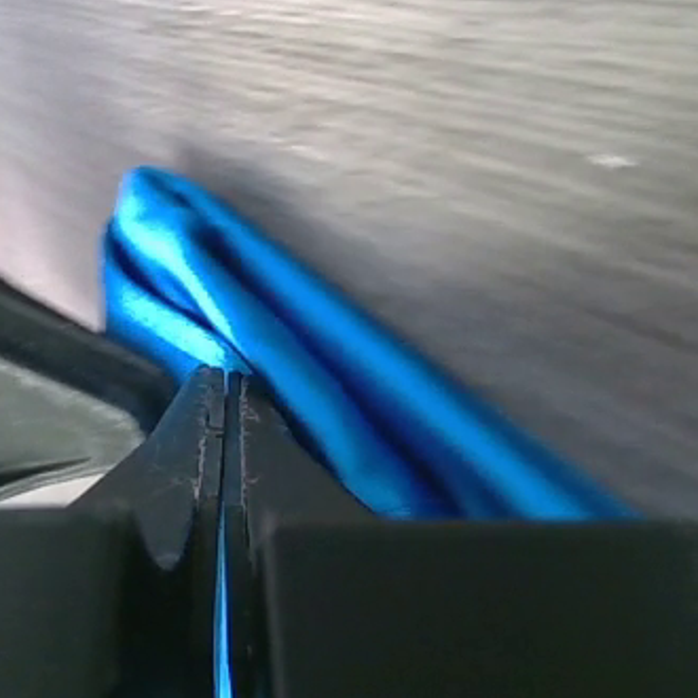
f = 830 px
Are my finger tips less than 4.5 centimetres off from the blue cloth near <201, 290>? yep
